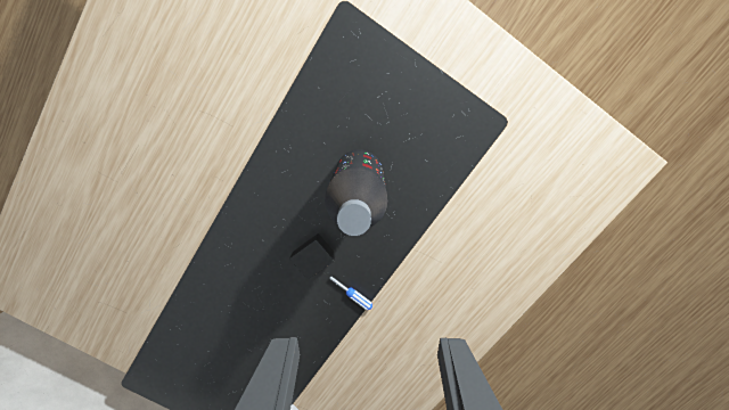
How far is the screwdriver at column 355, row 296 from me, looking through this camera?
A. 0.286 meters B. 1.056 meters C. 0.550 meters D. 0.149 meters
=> C.
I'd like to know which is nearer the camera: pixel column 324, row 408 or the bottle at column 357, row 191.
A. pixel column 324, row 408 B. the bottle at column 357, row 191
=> B.
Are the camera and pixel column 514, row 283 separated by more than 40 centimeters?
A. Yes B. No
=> A.
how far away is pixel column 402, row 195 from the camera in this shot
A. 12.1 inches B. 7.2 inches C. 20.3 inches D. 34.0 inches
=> C.
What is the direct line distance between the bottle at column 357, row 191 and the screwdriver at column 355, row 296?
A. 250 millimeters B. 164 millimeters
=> A.
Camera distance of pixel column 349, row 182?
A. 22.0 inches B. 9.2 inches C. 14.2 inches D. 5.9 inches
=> C.
